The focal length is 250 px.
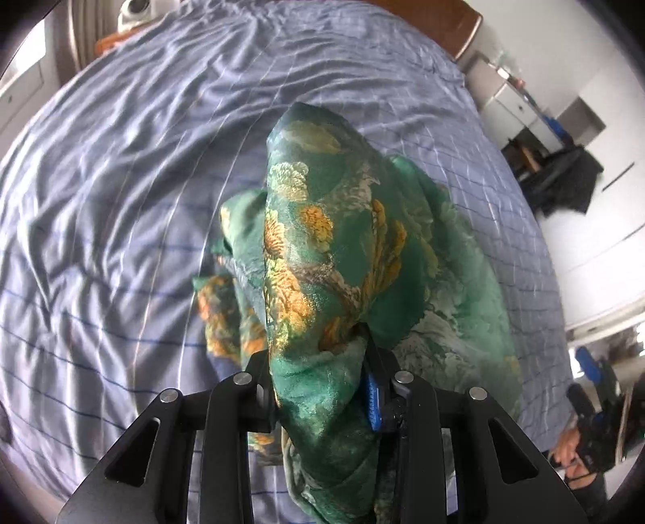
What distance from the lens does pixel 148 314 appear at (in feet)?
0.646

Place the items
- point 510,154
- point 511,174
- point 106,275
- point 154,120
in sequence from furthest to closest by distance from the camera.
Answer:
point 510,154, point 511,174, point 154,120, point 106,275

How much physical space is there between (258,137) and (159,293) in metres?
0.255

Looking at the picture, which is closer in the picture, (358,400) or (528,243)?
(358,400)

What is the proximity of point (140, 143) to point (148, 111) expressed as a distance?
0.112 metres

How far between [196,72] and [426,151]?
0.532 metres

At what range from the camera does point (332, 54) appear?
0.582 m

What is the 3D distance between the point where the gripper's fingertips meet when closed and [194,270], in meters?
0.165

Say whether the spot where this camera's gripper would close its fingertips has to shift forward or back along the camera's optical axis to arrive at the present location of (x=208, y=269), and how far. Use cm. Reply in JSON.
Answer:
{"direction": "forward", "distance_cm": 10.5}

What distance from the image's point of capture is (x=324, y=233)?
0.084 m

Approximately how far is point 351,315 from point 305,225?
0.035m

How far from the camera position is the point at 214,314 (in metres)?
0.200

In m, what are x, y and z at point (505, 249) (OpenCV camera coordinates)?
(0.367, -0.037, 0.396)

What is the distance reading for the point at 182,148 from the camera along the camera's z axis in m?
0.263

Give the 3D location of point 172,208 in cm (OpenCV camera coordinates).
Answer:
(-16.8, -6.7, 24.2)

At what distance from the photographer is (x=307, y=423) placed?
7.1 cm

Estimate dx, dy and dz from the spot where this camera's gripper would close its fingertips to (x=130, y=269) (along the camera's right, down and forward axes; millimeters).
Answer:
(-198, -33, 76)

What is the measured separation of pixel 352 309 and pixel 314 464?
0.061 meters

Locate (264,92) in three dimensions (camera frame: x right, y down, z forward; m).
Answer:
(-0.106, -0.329, 0.375)

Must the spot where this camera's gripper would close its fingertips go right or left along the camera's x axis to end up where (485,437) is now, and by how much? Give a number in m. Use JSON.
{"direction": "right", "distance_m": 0.045}

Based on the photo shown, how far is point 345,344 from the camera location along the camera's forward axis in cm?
8.6

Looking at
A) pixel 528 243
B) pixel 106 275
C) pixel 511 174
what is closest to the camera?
pixel 106 275

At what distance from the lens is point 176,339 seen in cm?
19.8

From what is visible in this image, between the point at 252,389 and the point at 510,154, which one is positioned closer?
the point at 252,389

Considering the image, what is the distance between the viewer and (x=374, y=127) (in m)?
0.433

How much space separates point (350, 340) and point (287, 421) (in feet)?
0.123

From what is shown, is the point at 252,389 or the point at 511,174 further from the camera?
the point at 511,174
